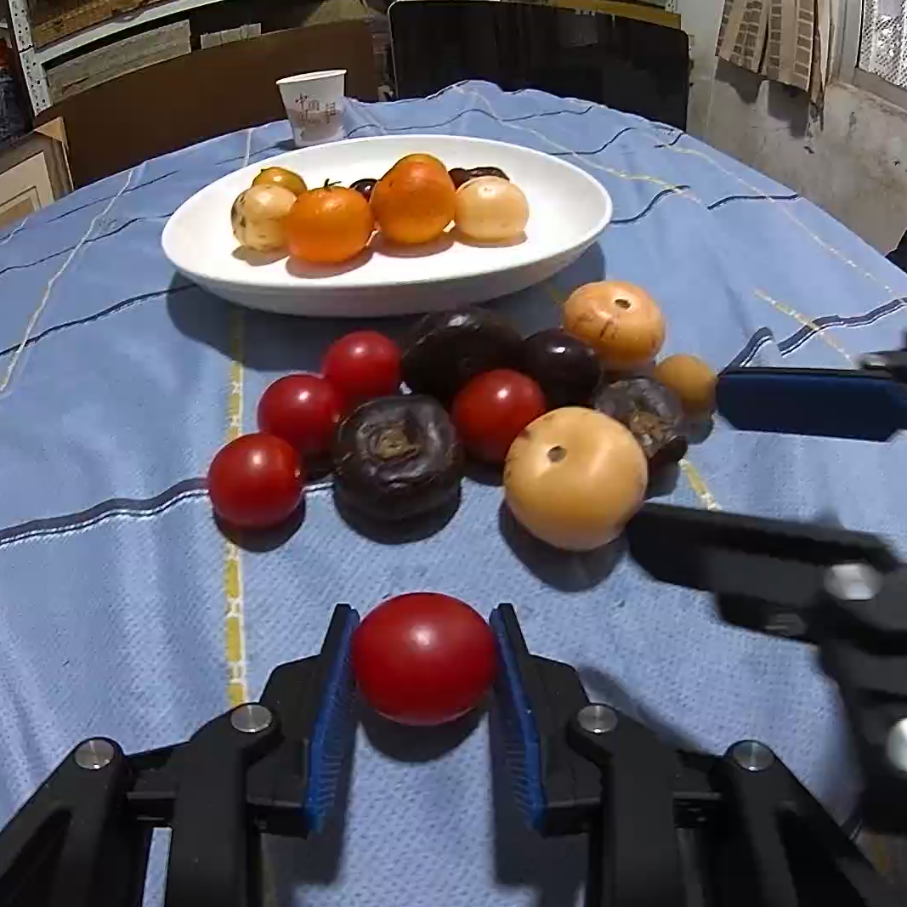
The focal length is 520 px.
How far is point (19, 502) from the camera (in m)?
0.174
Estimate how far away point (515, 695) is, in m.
0.088
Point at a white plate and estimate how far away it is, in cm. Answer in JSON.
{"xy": [549, 190], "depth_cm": 29.3}
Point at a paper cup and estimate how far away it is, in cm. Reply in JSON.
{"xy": [313, 99], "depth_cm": 41.0}
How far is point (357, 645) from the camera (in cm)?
10.7
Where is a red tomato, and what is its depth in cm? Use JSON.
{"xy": [422, 654], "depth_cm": 10.1}
